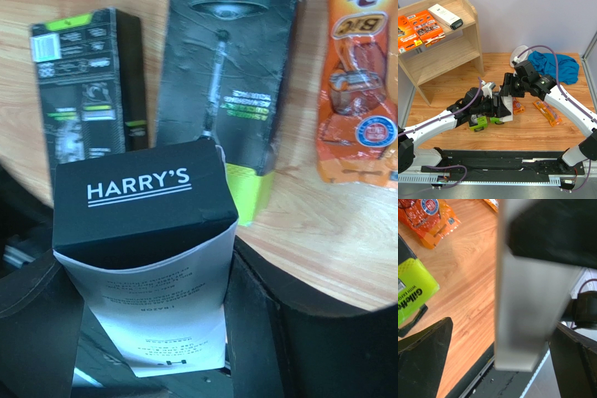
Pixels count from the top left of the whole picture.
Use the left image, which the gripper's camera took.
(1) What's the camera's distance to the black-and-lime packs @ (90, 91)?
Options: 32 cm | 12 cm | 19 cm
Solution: 32 cm
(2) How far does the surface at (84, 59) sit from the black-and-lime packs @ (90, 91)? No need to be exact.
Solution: 3 cm.
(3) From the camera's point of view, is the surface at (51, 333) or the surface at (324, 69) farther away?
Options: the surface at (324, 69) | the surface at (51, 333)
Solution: the surface at (324, 69)
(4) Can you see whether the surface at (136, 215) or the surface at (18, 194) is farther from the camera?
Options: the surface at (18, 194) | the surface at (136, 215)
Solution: the surface at (18, 194)
